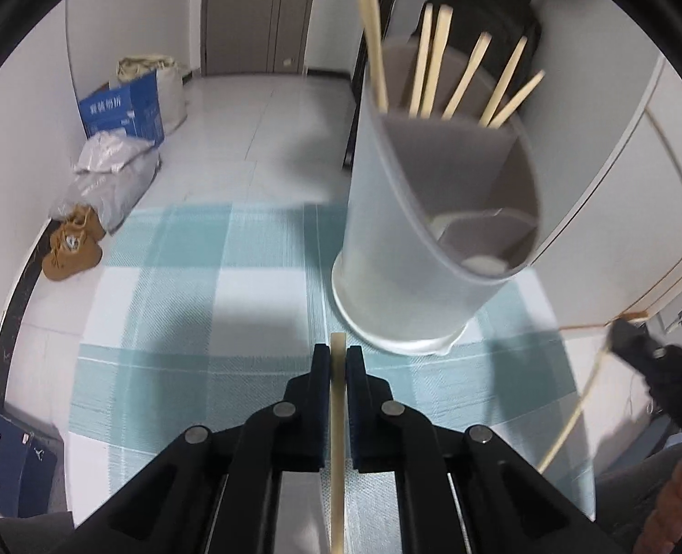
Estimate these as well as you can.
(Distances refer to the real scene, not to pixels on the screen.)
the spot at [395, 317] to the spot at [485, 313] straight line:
136 mm.
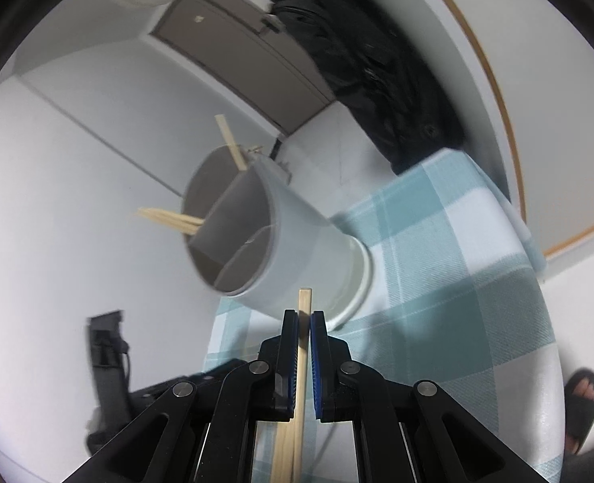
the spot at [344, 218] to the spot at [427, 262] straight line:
137 mm.
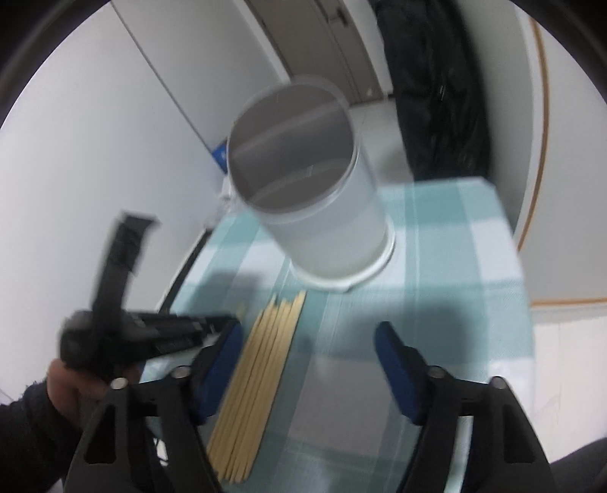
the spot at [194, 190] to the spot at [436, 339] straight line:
1337 mm.
